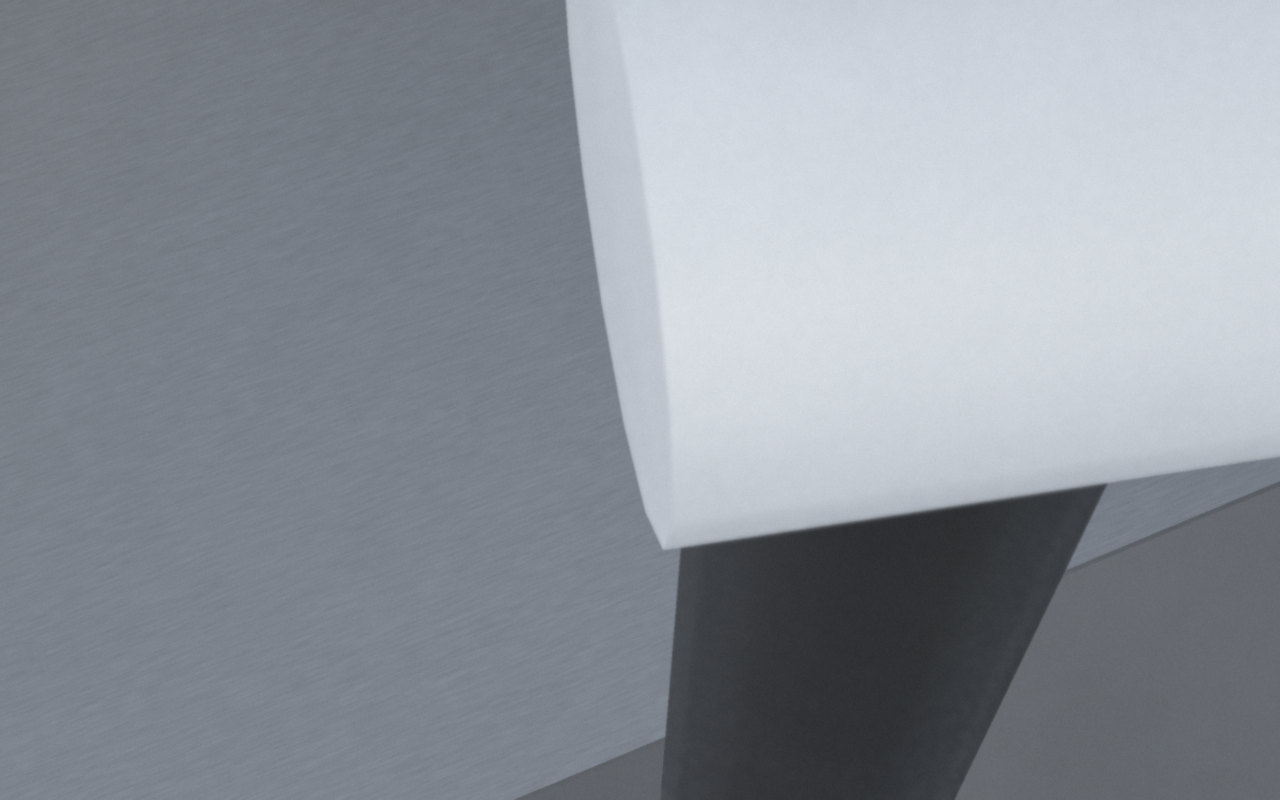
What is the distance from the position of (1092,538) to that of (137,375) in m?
0.689

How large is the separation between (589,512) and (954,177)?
1472 millimetres

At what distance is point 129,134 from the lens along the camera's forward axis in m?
1.778

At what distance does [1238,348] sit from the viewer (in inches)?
7.12

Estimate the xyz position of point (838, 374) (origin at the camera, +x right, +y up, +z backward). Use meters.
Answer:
(0.015, 0.002, -0.176)

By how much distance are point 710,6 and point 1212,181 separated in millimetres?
40

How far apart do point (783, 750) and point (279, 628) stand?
1.342 meters

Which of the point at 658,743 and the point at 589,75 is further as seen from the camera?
the point at 658,743

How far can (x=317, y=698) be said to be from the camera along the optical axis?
5.170ft

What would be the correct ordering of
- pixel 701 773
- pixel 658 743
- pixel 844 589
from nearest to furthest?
pixel 844 589 → pixel 701 773 → pixel 658 743

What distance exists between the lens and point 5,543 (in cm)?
162.4

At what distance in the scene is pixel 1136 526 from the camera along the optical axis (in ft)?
5.381

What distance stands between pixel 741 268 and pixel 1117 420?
0.116 ft

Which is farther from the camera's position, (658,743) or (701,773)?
(658,743)

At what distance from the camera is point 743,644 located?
26.5 cm

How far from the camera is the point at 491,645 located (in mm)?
1594

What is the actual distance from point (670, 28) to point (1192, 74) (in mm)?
39

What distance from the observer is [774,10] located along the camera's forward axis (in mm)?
174

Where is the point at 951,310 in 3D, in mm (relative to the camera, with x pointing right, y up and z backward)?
(23, 7, -176)

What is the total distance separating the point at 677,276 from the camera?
0.171 meters

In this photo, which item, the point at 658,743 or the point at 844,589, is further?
the point at 658,743

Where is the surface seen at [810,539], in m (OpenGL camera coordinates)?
(0.017, -0.014, -0.229)

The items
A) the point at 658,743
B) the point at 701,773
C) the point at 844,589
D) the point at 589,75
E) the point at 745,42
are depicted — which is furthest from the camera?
the point at 658,743
